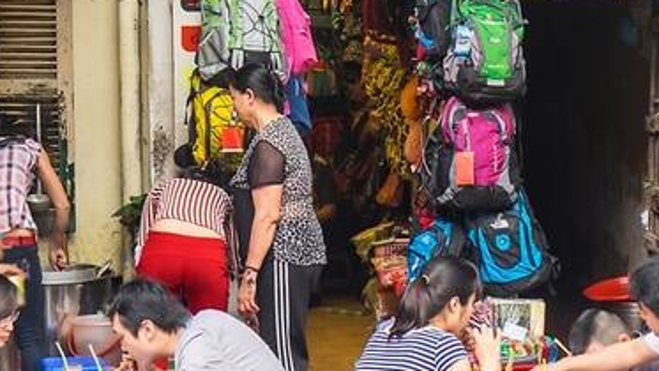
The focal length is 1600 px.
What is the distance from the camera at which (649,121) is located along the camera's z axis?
981 centimetres

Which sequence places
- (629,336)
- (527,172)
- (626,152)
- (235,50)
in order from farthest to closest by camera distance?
(527,172)
(626,152)
(235,50)
(629,336)

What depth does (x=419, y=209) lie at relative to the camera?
940 cm

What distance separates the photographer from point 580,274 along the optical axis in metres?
12.7

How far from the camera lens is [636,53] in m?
10.2

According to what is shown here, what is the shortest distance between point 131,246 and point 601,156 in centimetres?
428

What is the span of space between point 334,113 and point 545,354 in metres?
5.74

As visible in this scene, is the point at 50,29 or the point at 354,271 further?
the point at 354,271

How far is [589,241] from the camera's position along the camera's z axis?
40.7ft

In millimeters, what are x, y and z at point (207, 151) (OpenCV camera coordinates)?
(-638, -180, 8366)

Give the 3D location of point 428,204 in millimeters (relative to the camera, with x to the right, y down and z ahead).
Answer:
(561, 105, 9064)

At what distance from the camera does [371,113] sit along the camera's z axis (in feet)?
39.0

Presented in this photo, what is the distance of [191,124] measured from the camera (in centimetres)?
848

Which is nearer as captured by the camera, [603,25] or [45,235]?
[45,235]

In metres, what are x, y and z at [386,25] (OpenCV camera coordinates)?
(0.37, -1.04, 10.42)

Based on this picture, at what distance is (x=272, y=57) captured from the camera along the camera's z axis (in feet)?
27.2

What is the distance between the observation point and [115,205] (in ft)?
29.6

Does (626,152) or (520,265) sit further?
(626,152)

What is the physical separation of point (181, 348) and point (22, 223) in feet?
6.21

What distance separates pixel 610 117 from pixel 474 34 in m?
3.32

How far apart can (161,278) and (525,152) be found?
730 cm

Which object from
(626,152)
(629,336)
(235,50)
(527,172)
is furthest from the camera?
(527,172)

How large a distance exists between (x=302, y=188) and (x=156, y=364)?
4.69ft
